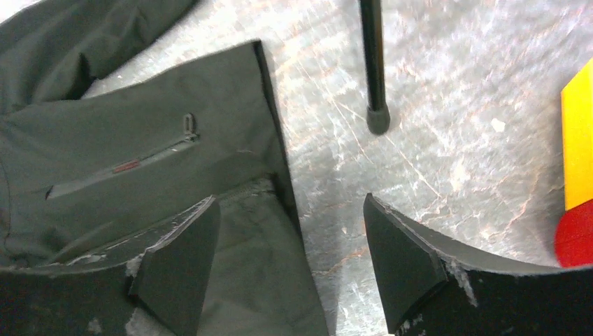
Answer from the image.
Given the spot at (424, 275) and the pocket zip at pixel (126, 167), the farther one from the lens is the pocket zip at pixel (126, 167).
The scene depth at the spot at (531, 108) is 228 millimetres.
Looking at the spot at (86, 101) and the spot at (454, 204), the one further back is the spot at (86, 101).
The camera's distance to the spot at (336, 225) comes out to 243 millimetres.
